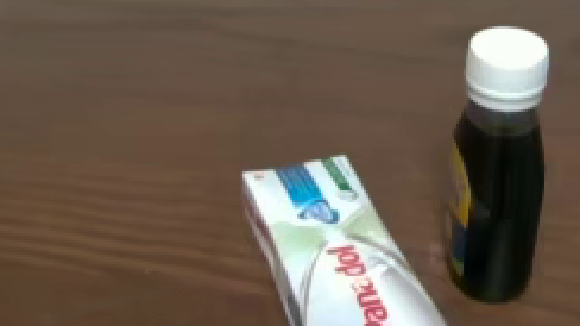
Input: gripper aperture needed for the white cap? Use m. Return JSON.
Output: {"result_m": 0.028}
